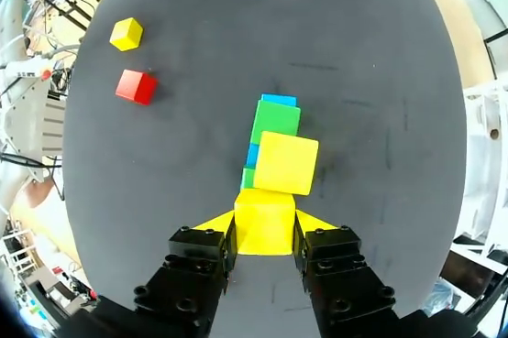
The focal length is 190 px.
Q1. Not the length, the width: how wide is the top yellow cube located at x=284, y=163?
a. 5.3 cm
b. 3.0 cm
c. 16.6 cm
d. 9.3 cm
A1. b.

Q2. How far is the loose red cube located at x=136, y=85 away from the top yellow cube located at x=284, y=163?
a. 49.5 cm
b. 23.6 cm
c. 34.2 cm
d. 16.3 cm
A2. d.

